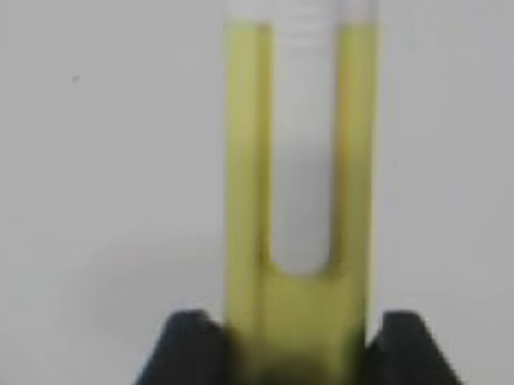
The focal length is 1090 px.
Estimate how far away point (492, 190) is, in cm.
43.7
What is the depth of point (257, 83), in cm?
10.8
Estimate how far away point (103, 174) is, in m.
0.461
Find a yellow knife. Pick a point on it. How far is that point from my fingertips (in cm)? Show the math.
Where the fingertips would meet: pixel (286, 341), depth: about 12.1 cm
Yellow knife: pixel (294, 292), depth: about 10.6 cm
Forward = object depth - fingertip depth = 10.6 - 12.1 = -1.5 cm
Right of the fingertips: about 0.1 cm
Down from the fingertips: about -0.8 cm
Straight-line distance = sqrt(forward^2 + right^2 + down^2) = sqrt((-1.5)^2 + 0.1^2 + (-0.8)^2) = 1.7 cm
